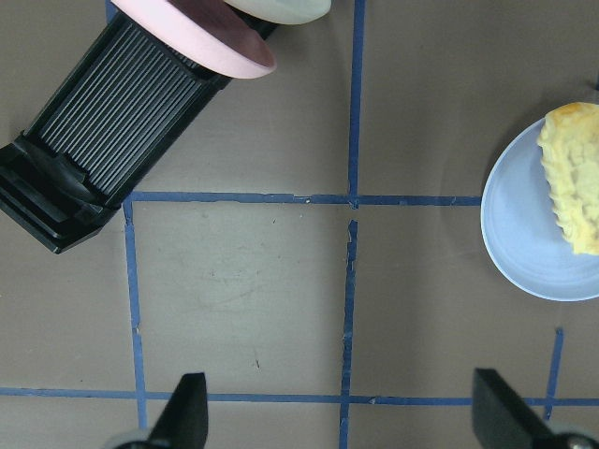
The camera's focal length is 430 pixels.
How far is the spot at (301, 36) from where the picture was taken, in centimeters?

It's about 42.2 cm away.

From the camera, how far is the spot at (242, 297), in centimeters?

The camera is 48.4 cm from the spot at (242, 297).

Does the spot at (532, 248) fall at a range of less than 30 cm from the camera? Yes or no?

No

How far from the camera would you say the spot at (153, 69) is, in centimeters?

The spot at (153, 69) sits about 41.6 cm away.

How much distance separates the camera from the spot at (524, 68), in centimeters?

Maybe 42.7 cm.

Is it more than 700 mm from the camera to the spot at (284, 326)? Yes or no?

No

